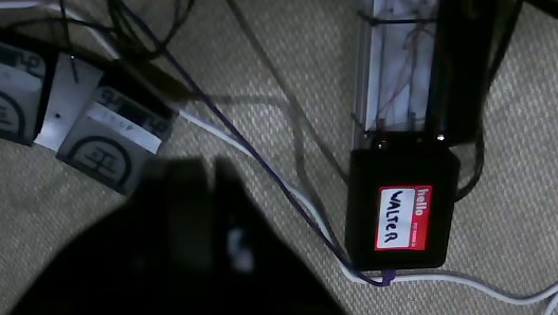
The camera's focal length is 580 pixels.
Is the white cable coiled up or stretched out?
Stretched out
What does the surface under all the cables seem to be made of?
Woven fabric or carpet
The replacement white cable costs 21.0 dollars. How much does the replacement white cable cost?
21.0 dollars
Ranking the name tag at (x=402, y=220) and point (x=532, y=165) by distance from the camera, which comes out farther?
point (x=532, y=165)
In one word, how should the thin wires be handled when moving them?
Gently
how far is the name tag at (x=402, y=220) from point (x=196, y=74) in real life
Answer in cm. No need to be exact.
about 25 centimetres
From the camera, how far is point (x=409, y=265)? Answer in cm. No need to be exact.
about 61 centimetres
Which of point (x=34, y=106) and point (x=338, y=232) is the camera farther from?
point (x=338, y=232)
